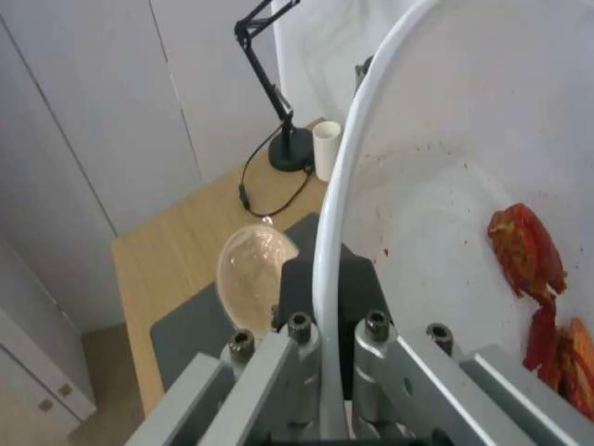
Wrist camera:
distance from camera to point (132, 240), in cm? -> 72.3 cm
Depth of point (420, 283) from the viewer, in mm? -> 182 mm
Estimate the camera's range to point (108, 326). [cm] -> 146.1 cm
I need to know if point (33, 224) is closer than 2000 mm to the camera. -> Yep
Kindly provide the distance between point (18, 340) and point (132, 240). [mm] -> 643 mm
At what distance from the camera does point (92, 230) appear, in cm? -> 122.2 cm
